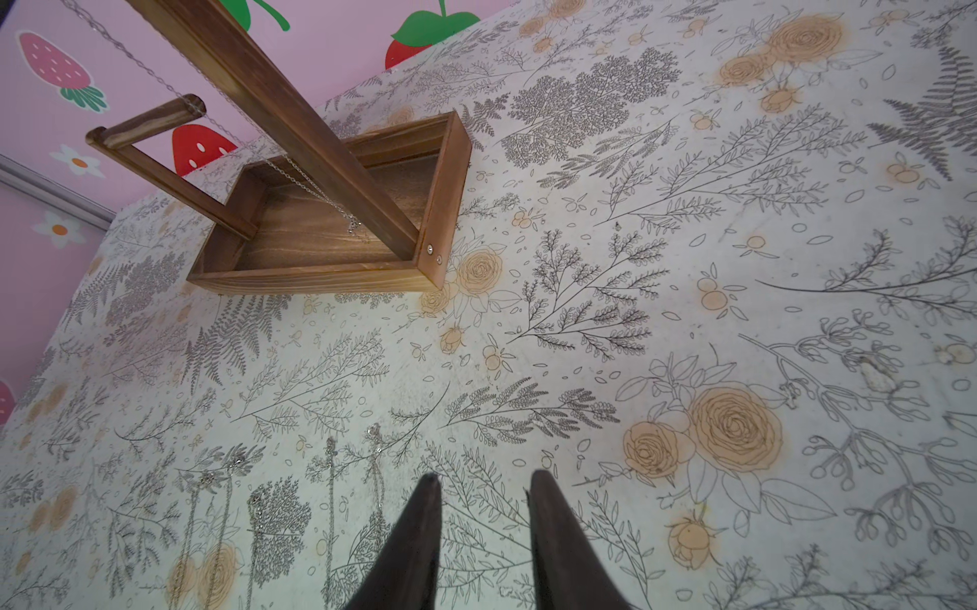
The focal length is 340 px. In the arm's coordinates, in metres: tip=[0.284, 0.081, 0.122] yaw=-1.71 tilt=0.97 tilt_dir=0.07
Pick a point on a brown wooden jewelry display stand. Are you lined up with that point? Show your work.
Brown wooden jewelry display stand: pixel (280, 246)
Going straight down, the gripper lands at: (541, 492)
Gap right in the picture ≈ -0.248 m
Gap up in the picture ≈ 0.200 m
Picture right, in the arm's axes = (cos(yaw), sin(yaw)) = (cos(-1.71), sin(-1.71)) = (-0.139, -0.990)
Picture up, in the arm's axes = (-sin(yaw), cos(yaw)) = (0.990, -0.139)
Move = gap right * picture right + gap up * picture up = -0.248 * (-0.139, -0.990) + 0.200 * (0.990, -0.139) = (0.232, 0.218) m
Goal = tip + move = (0.284, 0.081) + (0.232, 0.218) = (0.516, 0.299) m
Distance to move = sqrt(0.232^2 + 0.218^2) = 0.318 m
Lined up (within 0.02 m)? 0.318 >= 0.02, so no
